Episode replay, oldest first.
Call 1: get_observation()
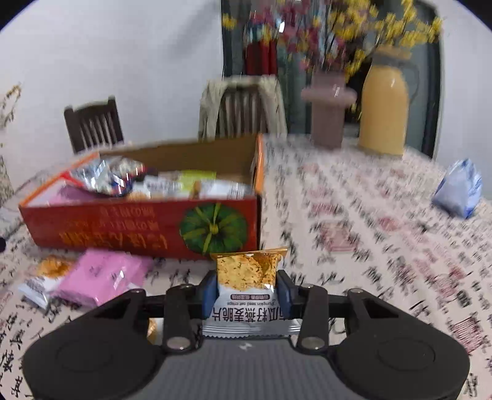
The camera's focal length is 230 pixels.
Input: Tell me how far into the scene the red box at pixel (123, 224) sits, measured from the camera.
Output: roughly 0.189 metres
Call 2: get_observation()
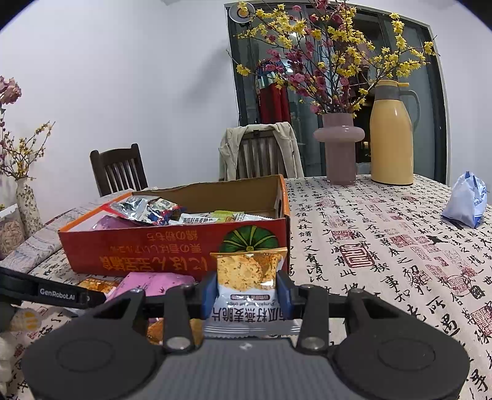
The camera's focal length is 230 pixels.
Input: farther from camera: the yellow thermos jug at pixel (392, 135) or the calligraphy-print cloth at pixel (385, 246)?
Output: the yellow thermos jug
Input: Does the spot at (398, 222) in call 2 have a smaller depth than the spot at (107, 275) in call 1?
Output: no
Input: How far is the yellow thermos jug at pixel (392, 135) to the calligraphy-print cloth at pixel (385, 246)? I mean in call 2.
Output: roughly 0.425 metres
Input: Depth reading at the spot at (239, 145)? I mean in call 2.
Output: roughly 1.443 metres
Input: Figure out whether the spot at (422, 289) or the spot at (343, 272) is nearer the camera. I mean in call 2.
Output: the spot at (422, 289)
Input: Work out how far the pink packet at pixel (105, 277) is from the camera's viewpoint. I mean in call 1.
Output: roughly 0.166 metres
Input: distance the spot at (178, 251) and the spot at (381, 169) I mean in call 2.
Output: roughly 0.593 metres
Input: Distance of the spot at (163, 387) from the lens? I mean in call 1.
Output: roughly 0.039 metres
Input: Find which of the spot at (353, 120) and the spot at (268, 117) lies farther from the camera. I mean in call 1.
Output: the spot at (353, 120)
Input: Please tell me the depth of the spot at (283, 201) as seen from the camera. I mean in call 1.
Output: roughly 0.309 metres
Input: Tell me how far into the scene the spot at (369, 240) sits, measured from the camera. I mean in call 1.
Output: roughly 0.229 metres
